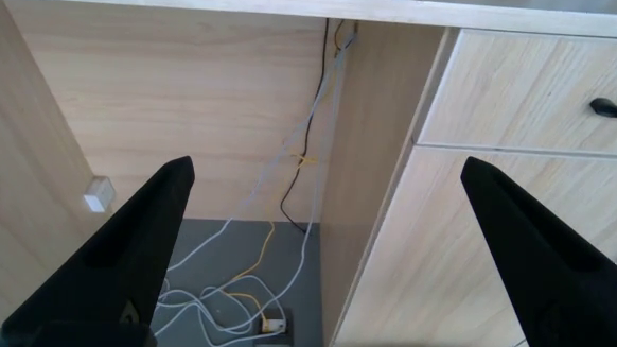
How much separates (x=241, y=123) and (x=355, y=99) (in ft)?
1.214

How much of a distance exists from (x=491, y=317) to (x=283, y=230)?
0.678m

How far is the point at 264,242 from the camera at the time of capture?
45.11 inches

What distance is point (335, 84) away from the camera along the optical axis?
869 mm

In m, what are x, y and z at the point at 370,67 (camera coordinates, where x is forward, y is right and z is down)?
(0.600, 0.101, -0.170)

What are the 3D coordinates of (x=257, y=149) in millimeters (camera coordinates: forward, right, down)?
(1025, -144, -64)

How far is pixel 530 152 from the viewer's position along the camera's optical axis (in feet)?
1.279

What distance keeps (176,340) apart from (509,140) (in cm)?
97.3

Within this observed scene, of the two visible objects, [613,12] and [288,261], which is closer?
[613,12]

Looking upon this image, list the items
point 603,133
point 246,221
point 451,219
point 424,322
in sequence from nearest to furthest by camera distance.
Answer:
point 603,133 < point 451,219 < point 424,322 < point 246,221

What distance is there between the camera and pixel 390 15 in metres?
0.296

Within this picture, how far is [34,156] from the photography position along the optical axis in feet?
2.797

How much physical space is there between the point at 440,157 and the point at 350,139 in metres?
0.355

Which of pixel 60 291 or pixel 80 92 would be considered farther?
pixel 80 92

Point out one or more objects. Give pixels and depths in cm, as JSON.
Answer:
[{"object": "drawers", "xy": [528, 91], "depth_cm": 33.7}]

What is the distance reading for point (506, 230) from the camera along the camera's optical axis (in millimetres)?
103

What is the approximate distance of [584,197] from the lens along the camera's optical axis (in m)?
0.443

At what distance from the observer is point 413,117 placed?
15.18 inches
